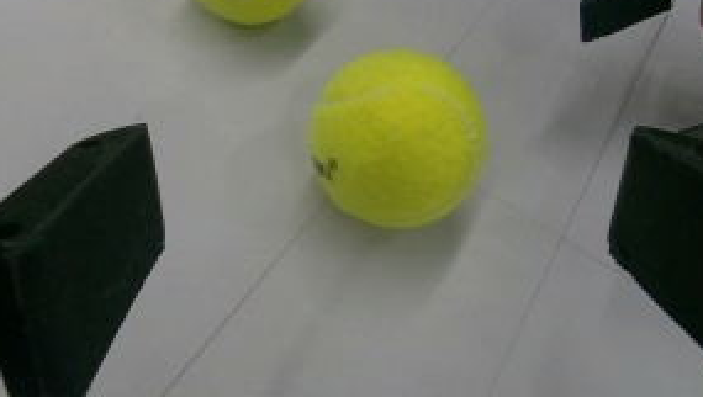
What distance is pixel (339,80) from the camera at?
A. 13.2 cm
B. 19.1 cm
B
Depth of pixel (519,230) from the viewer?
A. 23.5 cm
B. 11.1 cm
A
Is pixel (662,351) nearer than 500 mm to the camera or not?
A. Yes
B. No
A
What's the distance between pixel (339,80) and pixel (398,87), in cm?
2.5 cm
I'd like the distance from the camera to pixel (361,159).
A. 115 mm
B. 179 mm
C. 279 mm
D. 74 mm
B
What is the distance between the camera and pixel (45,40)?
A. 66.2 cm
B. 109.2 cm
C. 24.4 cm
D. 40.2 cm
C
